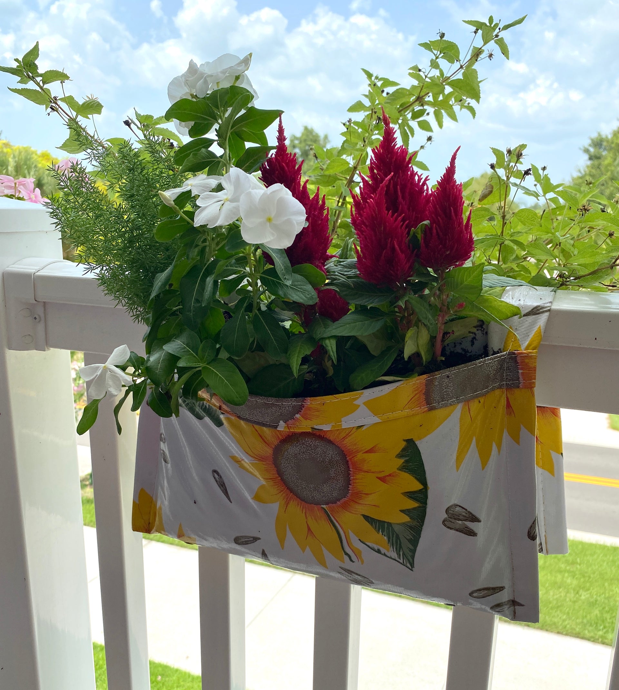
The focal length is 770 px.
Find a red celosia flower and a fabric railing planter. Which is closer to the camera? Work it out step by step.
Red celosia flower: at (312, 205), depth ≈ 55.6 cm
Fabric railing planter: at (368, 484), depth ≈ 62.6 cm
Comparison: 55.6 < 62.6
Answer: red celosia flower
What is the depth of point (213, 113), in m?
0.560
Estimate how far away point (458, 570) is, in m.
0.629
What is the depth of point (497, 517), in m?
0.609
